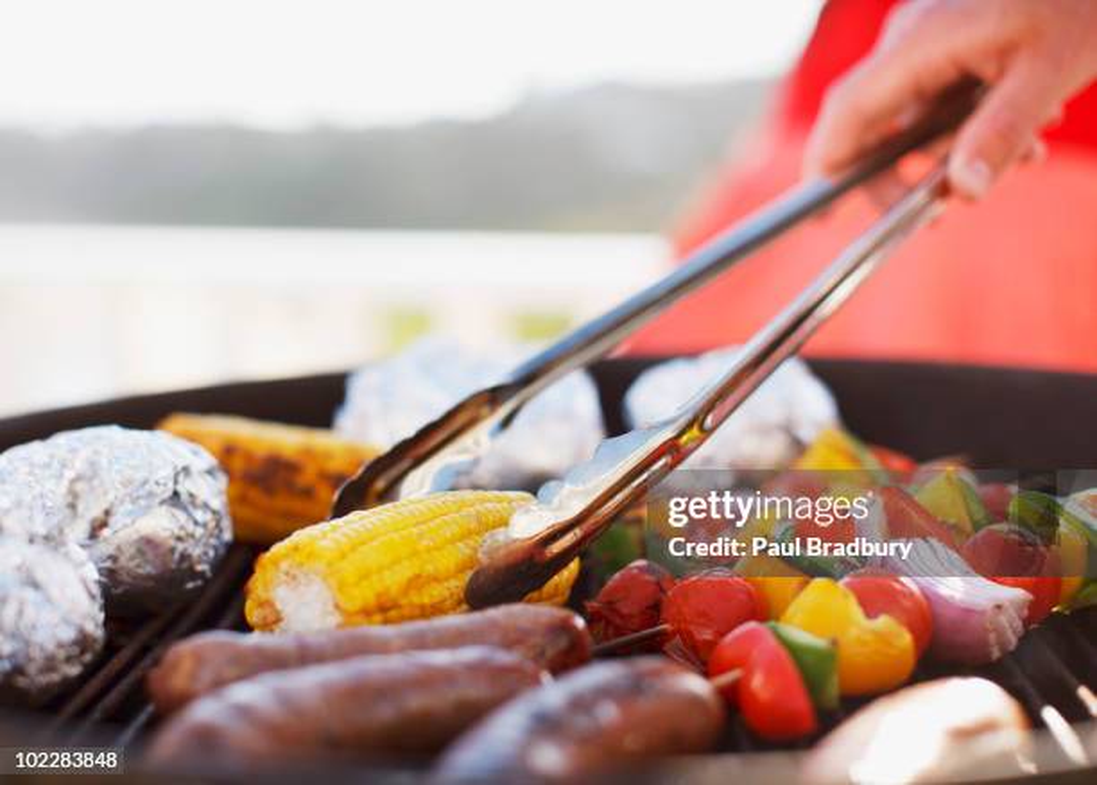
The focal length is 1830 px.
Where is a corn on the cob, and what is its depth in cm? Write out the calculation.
Pixel: (384, 563)
Edges: (248, 595), (578, 560)
Size in pixels = sqrt((578 - 248)^2 + (595 - 560)^2) = 332 px
Physical size: about 10.4 cm
Distance = focal length * physical size / size in pixels = 1830 * 10.4 / 332 = 57.3 cm
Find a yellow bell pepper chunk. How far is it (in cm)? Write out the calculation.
Pixel: (855, 638)
Edges: (800, 592), (904, 681)
Size in pixels = sqrt((904 - 800)^2 + (681 - 592)^2) = 137 px
Physical size: about 4.2 cm
Distance = focal length * physical size / size in pixels = 1830 * 4.2 / 137 = 56.1 cm
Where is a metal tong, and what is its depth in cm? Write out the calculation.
Pixel: (617, 323)
Edges: (332, 511), (972, 103)
Size in pixels = sqrt((972 - 332)^2 + (511 - 103)^2) = 759 px
Physical size: about 26.6 cm
Distance = focal length * physical size / size in pixels = 1830 * 26.6 / 759 = 64.1 cm
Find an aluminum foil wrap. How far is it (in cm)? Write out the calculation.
Pixel: (454, 379)
Edges: (350, 386), (601, 436)
Size in pixels = sqrt((601 - 350)^2 + (436 - 386)^2) = 256 px
Physical size: about 10.7 cm
Distance = focal length * physical size / size in pixels = 1830 * 10.7 / 256 = 76.5 cm
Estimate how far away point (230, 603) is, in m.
0.68
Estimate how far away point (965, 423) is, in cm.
81.6
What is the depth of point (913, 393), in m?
0.83
